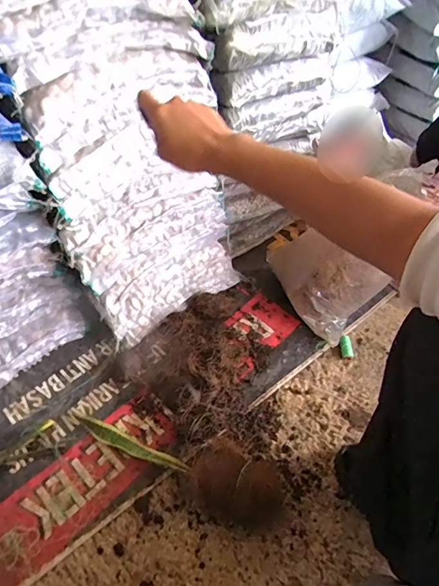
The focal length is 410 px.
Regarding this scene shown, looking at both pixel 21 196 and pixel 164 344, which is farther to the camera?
pixel 164 344

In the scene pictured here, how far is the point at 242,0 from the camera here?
695 mm

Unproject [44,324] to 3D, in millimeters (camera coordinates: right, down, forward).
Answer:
(-365, 67, 852)

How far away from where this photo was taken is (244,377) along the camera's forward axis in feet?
2.796

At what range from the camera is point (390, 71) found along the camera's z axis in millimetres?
1207

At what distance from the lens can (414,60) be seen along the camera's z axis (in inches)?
46.37

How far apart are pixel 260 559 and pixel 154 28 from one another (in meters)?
0.846

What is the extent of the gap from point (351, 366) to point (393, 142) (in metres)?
0.675

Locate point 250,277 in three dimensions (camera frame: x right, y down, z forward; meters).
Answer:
(0.079, -0.040, 1.028)

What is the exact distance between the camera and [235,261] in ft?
3.427

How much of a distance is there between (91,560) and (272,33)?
3.151 feet

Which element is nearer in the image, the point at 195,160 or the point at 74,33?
the point at 195,160

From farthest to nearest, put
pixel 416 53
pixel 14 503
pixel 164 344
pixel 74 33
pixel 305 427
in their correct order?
pixel 416 53, pixel 164 344, pixel 305 427, pixel 14 503, pixel 74 33

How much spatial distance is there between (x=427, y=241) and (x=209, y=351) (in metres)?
0.594

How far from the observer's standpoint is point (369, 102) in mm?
1198

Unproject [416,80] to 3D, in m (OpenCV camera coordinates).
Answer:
(0.586, -0.630, 1.212)

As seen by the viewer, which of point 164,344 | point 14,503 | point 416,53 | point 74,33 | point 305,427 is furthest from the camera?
point 416,53

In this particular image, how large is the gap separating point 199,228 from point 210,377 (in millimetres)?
310

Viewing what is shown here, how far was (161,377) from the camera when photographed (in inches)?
33.60

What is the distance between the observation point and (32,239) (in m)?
0.693

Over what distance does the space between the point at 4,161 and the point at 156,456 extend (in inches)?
21.15

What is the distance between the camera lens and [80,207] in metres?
0.675

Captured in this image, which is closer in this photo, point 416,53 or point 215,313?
point 215,313
